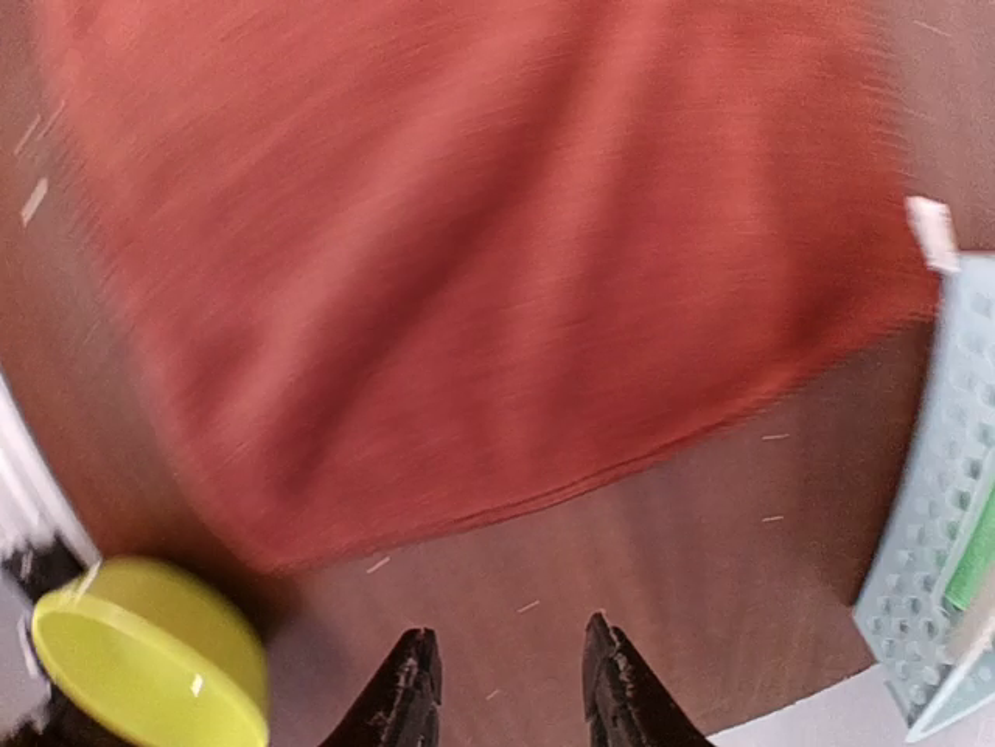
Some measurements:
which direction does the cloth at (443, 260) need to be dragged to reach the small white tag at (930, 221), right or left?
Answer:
right
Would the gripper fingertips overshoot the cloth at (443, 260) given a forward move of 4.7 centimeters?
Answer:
No.
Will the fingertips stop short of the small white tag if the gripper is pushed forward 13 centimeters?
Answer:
No.
